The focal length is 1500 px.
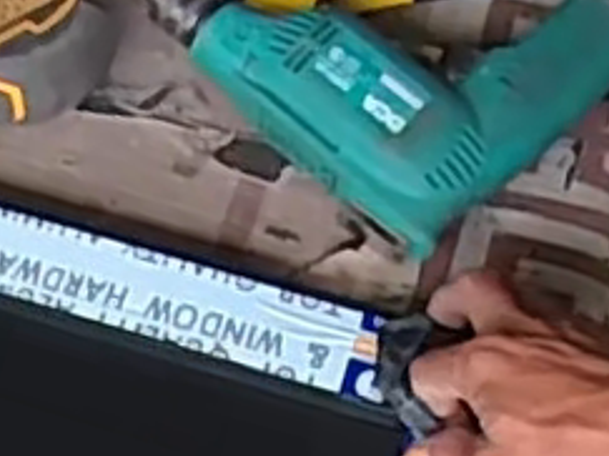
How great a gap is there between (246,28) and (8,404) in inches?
7.77

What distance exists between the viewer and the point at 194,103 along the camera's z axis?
720mm

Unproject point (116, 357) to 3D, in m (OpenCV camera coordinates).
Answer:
(-0.079, 0.054, 0.633)

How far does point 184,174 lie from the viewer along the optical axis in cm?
69.6

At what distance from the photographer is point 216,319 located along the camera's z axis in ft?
2.087

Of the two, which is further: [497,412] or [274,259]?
[274,259]

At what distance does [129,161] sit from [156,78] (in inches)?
2.10

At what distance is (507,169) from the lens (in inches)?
26.31

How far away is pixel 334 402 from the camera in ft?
2.046

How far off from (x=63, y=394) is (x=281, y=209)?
0.436 ft

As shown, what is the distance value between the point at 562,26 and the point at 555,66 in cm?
2.5

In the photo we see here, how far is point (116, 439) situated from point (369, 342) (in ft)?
0.368

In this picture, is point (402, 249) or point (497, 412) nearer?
point (497, 412)

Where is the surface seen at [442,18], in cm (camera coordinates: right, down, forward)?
(7.1, -10.7, 76.9)

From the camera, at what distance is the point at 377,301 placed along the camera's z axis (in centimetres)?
66.8

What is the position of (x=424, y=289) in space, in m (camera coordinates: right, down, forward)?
(0.053, 0.027, 0.663)

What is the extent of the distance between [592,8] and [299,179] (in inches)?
6.17

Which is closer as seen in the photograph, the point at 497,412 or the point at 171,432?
the point at 497,412

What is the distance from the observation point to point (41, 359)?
63.2 centimetres

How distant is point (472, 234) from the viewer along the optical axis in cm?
68.8

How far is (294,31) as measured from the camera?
0.672 metres
